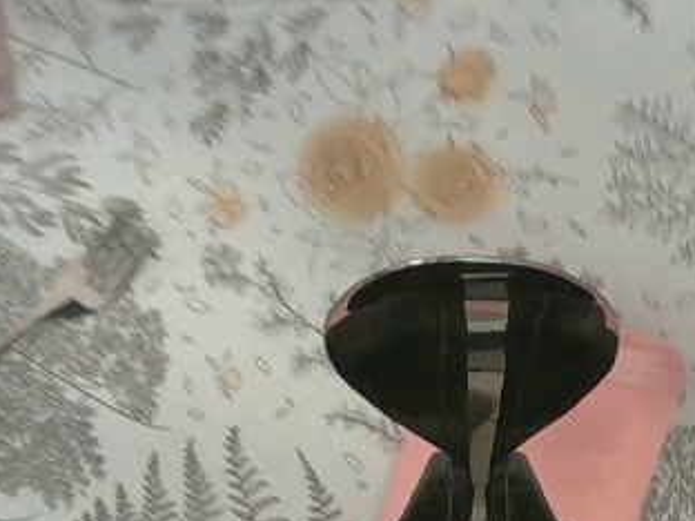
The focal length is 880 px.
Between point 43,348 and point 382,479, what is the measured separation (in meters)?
0.155

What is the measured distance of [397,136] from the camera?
33.1 centimetres

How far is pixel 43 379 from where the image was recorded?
382mm

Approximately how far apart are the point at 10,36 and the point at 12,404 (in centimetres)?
15.1

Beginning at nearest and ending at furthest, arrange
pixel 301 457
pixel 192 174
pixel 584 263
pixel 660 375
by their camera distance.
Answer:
pixel 660 375
pixel 584 263
pixel 301 457
pixel 192 174

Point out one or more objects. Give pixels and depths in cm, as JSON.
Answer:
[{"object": "pink case", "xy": [620, 444], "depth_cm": 27.2}, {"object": "spoon bowl", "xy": [471, 337], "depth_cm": 11.5}]

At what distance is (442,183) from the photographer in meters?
0.324

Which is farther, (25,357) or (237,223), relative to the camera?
(25,357)

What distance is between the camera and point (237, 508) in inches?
13.65

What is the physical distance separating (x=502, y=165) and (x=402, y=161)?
38 mm

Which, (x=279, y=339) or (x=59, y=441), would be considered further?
(x=59, y=441)

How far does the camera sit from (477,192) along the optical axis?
0.319 m

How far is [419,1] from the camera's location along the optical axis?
33.1cm

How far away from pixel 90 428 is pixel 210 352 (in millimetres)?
64

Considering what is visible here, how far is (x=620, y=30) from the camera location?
0.304 m

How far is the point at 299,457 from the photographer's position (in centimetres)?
33.8

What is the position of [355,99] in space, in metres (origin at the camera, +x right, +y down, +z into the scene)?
(0.004, -0.059, 0.338)

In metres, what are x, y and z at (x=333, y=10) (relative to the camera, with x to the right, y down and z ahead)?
(-0.004, -0.093, 0.344)
